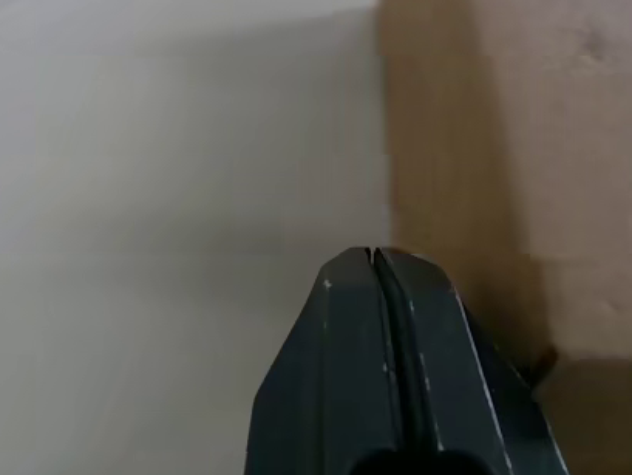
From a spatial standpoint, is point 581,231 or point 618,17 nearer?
point 581,231

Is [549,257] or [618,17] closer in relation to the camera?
[549,257]

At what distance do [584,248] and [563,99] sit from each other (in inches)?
1.02

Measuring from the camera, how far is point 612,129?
81 millimetres

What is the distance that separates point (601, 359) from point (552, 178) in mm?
23

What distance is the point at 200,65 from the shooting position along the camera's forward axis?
0.156 metres

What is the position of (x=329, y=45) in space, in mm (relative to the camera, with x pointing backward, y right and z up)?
(-162, 4, 52)

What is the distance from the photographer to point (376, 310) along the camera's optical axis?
0.067 m

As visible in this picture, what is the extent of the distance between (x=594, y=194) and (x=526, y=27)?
1.31 inches

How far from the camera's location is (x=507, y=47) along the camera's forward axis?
0.291ft

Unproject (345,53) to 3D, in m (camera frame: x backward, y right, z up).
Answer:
(-0.161, 0.008, 0.049)

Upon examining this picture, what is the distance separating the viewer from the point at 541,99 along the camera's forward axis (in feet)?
0.271

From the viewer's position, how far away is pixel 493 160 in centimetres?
7.9

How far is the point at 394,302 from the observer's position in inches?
2.76

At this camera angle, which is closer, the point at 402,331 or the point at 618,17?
the point at 402,331

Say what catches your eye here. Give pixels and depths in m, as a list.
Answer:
- box (578, 169): 0.076 m

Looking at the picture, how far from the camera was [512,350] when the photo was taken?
0.069m
